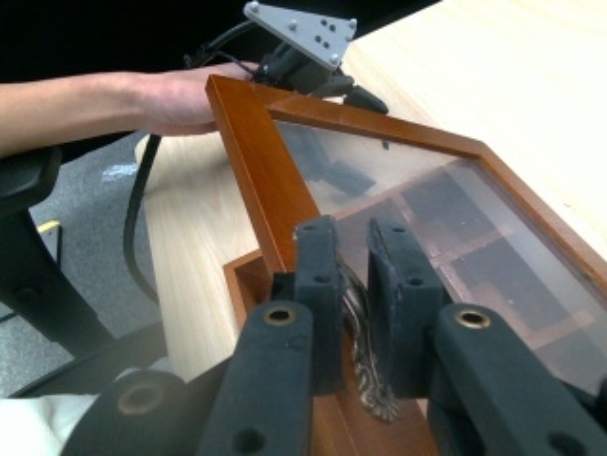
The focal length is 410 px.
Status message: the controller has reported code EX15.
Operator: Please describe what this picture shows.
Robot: A dark gripper holds the decorative metal fitting of a reddish-brown wooden box with a clear-panelled lid on a pale table, while a person's arm is visible on the left beside another mechanical device.
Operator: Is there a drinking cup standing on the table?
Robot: No, there is not.
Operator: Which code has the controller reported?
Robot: The code is EX15.
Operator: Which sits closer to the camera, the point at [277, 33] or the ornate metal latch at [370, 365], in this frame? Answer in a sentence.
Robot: In the comparison between the point at [277, 33] and the ornate metal latch at [370, 365], the closer to the camera is the ornate metal latch at [370, 365].
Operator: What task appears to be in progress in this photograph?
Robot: A gripper appears to be opening or closing the lid of a wooden box by its metal fitting.
